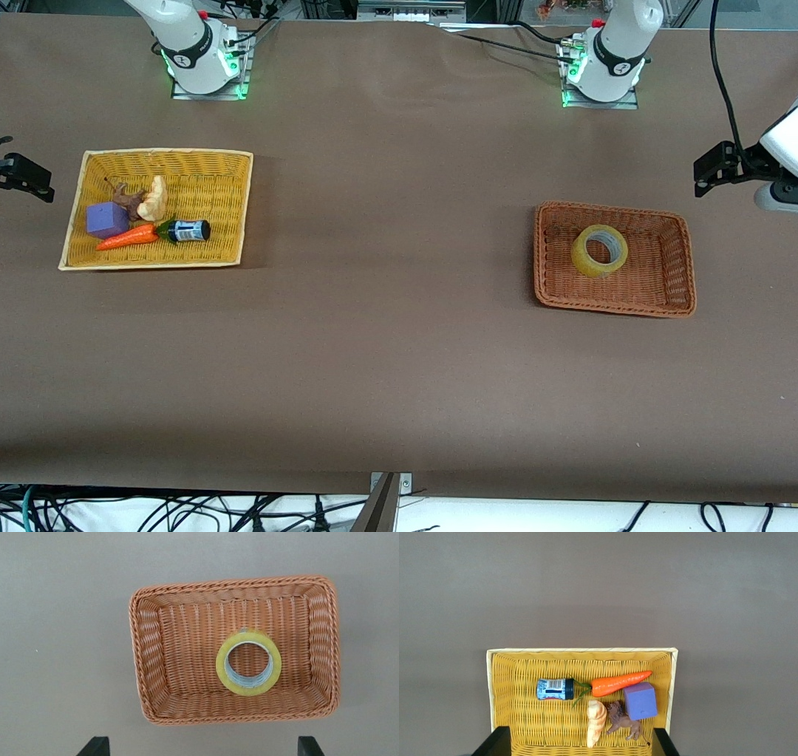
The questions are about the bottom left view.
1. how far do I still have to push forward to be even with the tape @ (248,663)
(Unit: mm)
427 mm in the pointing direction.
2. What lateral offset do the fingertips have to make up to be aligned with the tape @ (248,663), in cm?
5.3 cm right, approximately.
